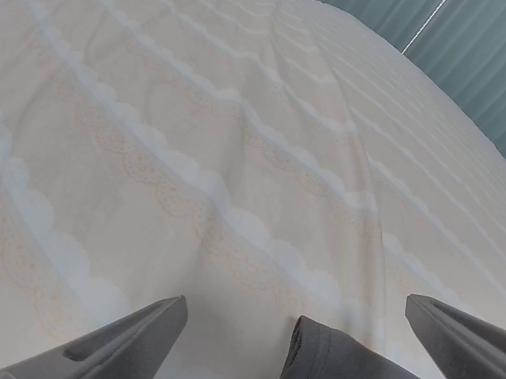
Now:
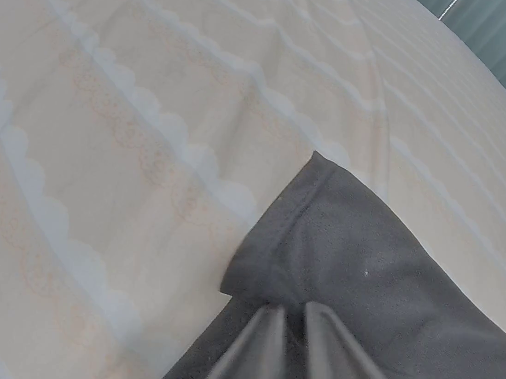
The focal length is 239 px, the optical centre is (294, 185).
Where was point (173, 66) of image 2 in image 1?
[103, 188]
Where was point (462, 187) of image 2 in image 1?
[454, 270]
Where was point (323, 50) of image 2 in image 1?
[298, 128]
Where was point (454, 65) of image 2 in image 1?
[427, 109]
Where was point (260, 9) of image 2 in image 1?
[221, 73]
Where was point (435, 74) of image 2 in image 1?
[412, 128]
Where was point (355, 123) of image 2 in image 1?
[342, 232]
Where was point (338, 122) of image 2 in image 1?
[322, 238]
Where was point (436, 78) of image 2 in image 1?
[414, 133]
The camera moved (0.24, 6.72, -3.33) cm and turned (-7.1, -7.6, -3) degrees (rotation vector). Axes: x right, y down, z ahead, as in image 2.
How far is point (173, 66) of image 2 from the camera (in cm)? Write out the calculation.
Match in image 1: (103, 188)
Lens distortion: too large to triangulate
Depth ~ 14.7 cm
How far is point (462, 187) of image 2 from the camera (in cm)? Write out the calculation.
Match in image 1: (454, 270)
Lens distortion: too large to triangulate
Depth ~ 22.4 cm
